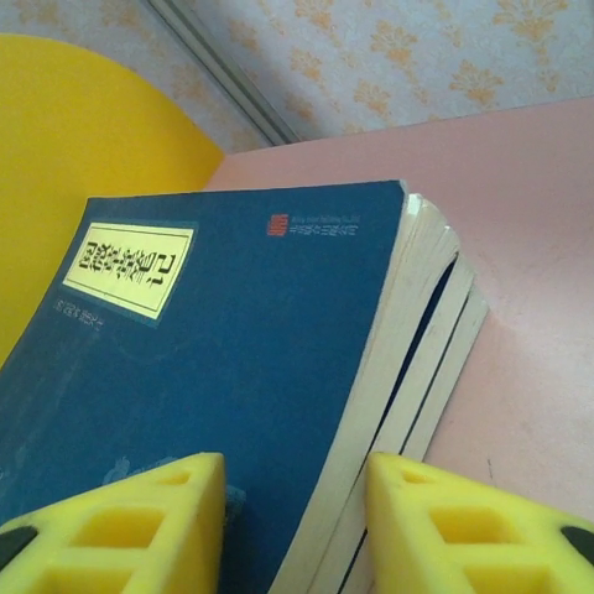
The left-right offset of the label at column 125, row 265 with respect to the end effector is 6.0 centimetres to the left.
Aligning the claw with the book at column 260, row 327 in the gripper's own frame takes 0.8 centimetres to the left and 1.8 centimetres up.
Only counting the approach direction, the label at column 125, row 265 is forward of the fingertip plane by 8.9 centimetres.
The distance between the camera and the book at column 260, row 327 comes out to 10.8 centimetres.
